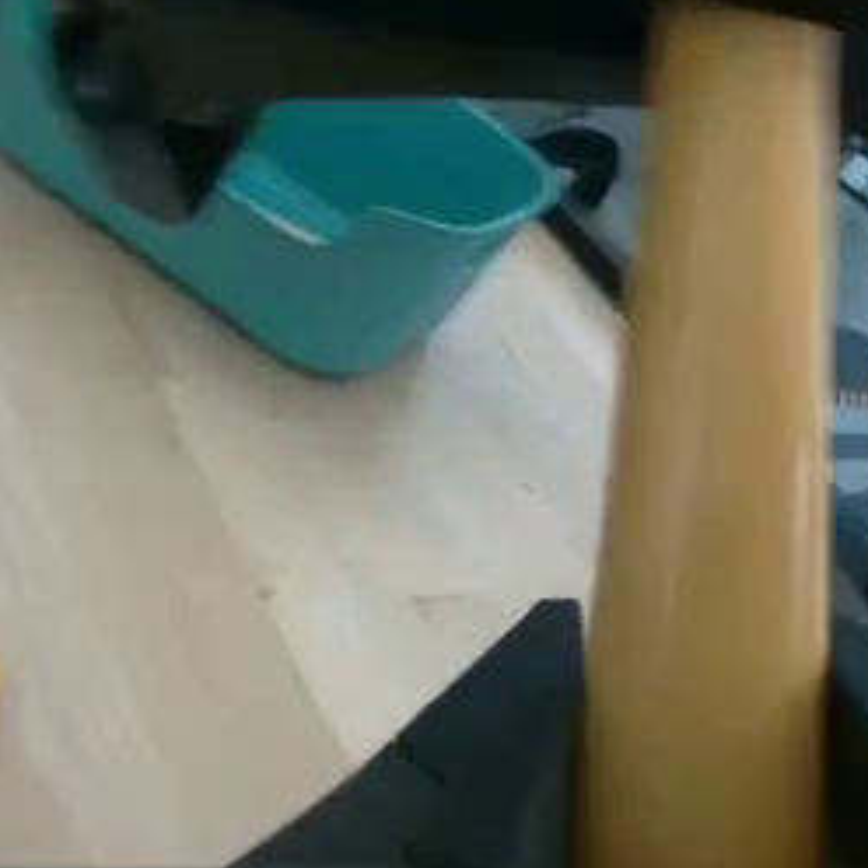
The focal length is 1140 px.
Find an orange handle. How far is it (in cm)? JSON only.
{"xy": [708, 628], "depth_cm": 8.5}
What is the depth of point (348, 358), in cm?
40.8
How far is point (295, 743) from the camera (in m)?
0.281
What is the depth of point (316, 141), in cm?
50.2
